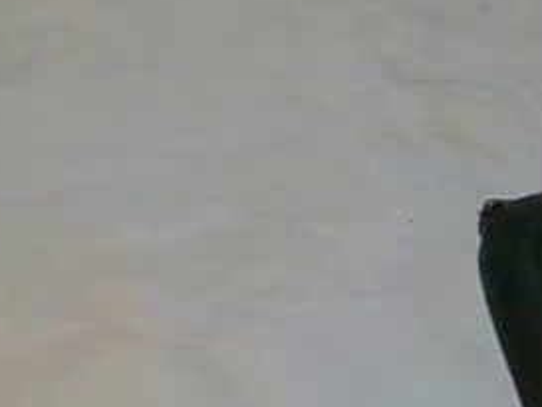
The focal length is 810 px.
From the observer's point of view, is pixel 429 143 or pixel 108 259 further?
pixel 429 143

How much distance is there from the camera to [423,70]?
0.58 meters

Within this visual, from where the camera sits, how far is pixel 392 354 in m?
0.36

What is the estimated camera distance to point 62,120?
46.5 centimetres

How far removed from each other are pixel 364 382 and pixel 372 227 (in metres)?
0.10

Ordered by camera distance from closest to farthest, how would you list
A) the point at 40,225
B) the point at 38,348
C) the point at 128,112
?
the point at 38,348, the point at 40,225, the point at 128,112

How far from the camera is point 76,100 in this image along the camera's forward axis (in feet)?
1.59

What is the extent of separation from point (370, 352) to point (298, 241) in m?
0.07

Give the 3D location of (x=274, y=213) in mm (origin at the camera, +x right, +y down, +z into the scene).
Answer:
(1, 5, 429)

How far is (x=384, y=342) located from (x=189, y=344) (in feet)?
0.28

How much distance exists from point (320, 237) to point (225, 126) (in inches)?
4.21

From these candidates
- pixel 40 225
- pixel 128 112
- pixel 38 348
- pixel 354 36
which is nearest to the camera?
pixel 38 348

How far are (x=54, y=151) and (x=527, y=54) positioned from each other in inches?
14.58

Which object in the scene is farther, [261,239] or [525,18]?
[525,18]

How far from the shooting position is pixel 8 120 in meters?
0.46

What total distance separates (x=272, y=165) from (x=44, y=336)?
0.588 ft

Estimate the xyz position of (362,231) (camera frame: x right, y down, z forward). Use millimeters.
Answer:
(46, 14, 429)

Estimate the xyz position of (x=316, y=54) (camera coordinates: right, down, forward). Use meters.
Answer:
(0.032, -0.105, 0.578)

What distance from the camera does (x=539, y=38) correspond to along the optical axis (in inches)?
25.64

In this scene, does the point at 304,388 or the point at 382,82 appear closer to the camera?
the point at 304,388

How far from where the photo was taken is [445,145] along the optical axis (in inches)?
19.99

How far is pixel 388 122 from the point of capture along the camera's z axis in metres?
0.52

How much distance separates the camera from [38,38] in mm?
535
